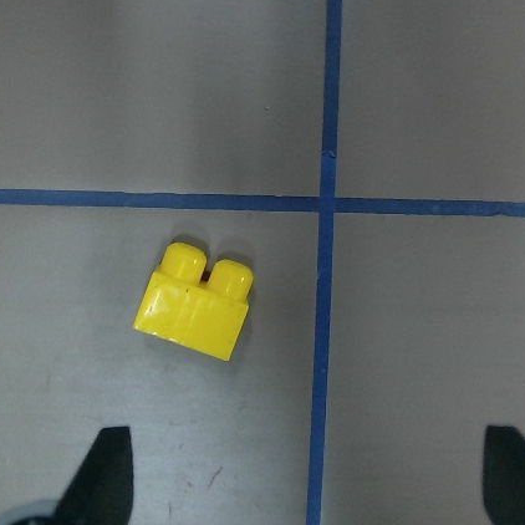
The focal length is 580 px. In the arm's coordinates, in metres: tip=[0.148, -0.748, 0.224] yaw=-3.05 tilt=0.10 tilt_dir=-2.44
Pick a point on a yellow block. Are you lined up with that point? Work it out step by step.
Yellow block: pixel (187, 310)
Where the gripper would land: (260, 295)
Gap right in the picture ≈ -0.047 m
Gap up in the picture ≈ -0.002 m
Picture right, in the arm's axes = (cos(yaw), sin(yaw)) = (cos(-3.05), sin(-3.05)) = (-0.996, -0.091)
Picture up, in the arm's axes = (-sin(yaw), cos(yaw)) = (0.091, -0.996)
Move = gap right × picture right + gap up × picture up = -0.047 × (-0.996, -0.091) + (-0.002) × (0.091, -0.996) = (0.047, 0.006) m
New position = tip + move = (0.148, -0.748) + (0.047, 0.006) = (0.195, -0.742) m
Length of the move = √(0.047² + 0.006²) = 0.047 m
Lined up (within 0.02 m)? 0.047 ≥ 0.02, so no
